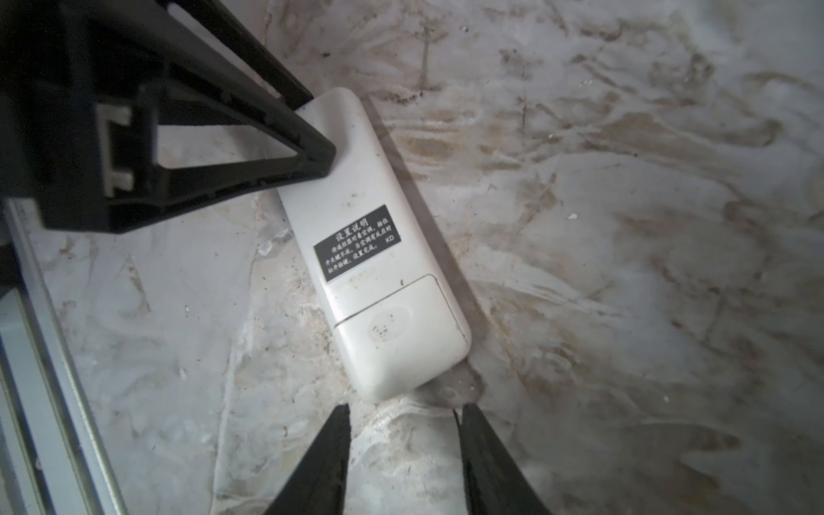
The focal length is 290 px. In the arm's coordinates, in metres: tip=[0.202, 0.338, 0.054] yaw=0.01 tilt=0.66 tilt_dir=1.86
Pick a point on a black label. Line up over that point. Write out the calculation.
Black label: pixel (357, 243)
Spot straight below the gripper: (420, 387)
Offset right in the image ≈ -0.023 m
Offset up in the image ≈ 0.059 m
Image right, in the arm's axes = (cos(yaw), sin(yaw)) = (cos(0.01), sin(0.01)) = (1.000, 0.010)
Image up, in the arm's axes = (-sin(yaw), cos(yaw)) = (-0.010, 1.000)
Move = offset right * image right + offset up * image up = -0.023 * (1.000, 0.010) + 0.059 * (-0.010, 1.000) = (-0.024, 0.059) m
Target = tip + move = (0.202, 0.338) + (-0.024, 0.059) = (0.178, 0.397) m
Length of the move = sqrt((-0.024)^2 + 0.059^2) = 0.064 m
Lined up to begin with (within 0.02 m)? 0.064 >= 0.02, so no
